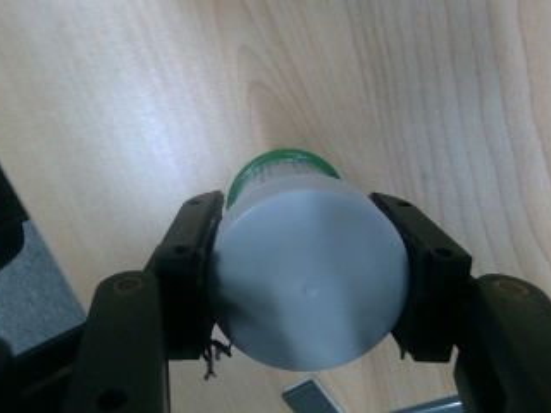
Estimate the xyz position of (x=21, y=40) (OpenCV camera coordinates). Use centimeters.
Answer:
(-10.8, -7.1, 15.3)

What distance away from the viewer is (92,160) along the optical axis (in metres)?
0.170

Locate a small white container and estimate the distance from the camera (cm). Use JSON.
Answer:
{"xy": [310, 284], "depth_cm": 7.8}

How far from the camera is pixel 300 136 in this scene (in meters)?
0.170

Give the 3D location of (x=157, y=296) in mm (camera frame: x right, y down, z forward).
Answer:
(-22, 17, 68)

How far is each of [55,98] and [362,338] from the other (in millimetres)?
160

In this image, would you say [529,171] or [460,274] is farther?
[529,171]

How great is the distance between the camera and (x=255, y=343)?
0.081 m

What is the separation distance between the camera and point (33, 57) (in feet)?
0.509

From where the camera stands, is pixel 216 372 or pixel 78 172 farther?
pixel 216 372

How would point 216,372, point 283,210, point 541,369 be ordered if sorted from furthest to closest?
point 216,372, point 283,210, point 541,369

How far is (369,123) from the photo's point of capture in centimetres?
16.9

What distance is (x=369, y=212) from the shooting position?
0.253 feet

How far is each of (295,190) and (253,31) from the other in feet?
0.350

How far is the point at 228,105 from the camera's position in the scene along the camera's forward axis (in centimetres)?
16.5

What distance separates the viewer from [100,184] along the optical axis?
173mm

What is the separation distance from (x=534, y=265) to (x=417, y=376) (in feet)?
0.279

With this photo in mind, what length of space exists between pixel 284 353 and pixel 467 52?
0.149m
